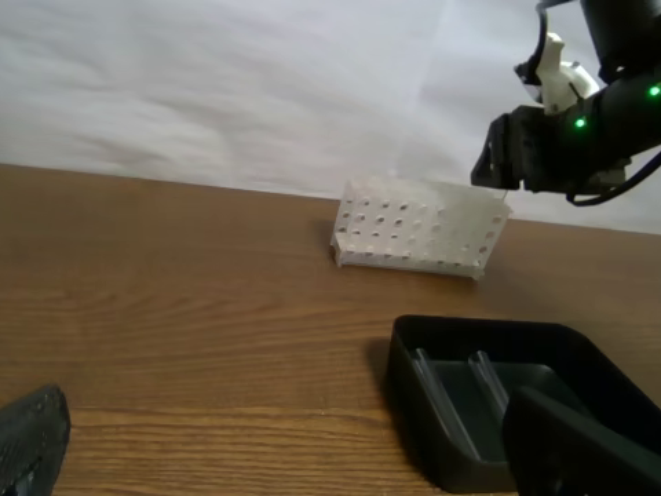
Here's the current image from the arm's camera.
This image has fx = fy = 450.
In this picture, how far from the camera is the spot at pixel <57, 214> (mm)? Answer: I'd estimate 464 mm.
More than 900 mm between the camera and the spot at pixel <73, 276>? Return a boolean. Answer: False
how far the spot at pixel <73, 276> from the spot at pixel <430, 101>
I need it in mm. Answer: Estimated: 497 mm.
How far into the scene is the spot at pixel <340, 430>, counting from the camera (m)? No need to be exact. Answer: The camera is 0.31 m from the spot at pixel <340, 430>.
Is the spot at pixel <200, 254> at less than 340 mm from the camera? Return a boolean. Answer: False
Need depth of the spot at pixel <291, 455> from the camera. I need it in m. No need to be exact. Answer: It's 0.29 m away.
